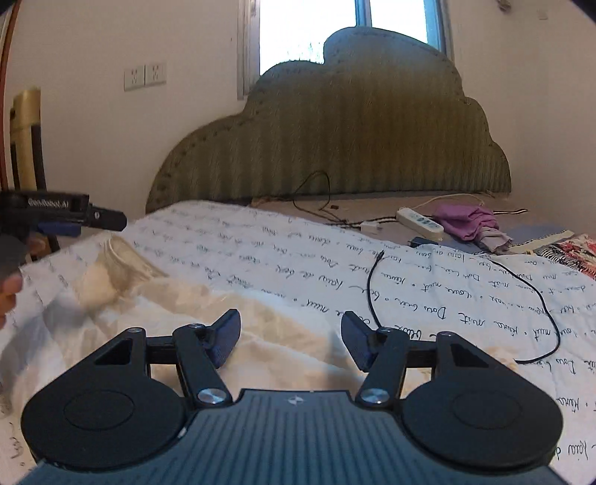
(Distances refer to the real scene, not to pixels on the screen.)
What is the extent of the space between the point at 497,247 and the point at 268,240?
61.5 cm

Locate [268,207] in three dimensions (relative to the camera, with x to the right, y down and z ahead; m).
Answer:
(-0.095, -0.154, 0.978)

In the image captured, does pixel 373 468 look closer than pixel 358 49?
Yes

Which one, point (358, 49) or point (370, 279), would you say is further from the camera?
point (358, 49)

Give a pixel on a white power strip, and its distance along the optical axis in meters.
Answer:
(421,220), 0.769 meters

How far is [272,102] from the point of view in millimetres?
902

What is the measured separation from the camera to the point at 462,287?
1.286 ft

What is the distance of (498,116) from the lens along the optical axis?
4.073 ft

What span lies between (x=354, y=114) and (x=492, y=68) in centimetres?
115.4

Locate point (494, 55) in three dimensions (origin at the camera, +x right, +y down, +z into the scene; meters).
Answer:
(1.274, -1.246, 1.081)

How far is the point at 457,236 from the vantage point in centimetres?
70.8

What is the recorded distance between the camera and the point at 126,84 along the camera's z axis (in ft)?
2.45

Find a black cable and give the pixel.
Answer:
(369, 288)

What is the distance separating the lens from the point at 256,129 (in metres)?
0.93

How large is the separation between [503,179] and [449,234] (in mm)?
1209

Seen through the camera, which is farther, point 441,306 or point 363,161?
point 363,161

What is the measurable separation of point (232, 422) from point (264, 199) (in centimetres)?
101.4

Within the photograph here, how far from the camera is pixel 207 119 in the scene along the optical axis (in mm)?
898

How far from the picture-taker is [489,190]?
4.574 ft

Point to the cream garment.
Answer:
[194, 316]
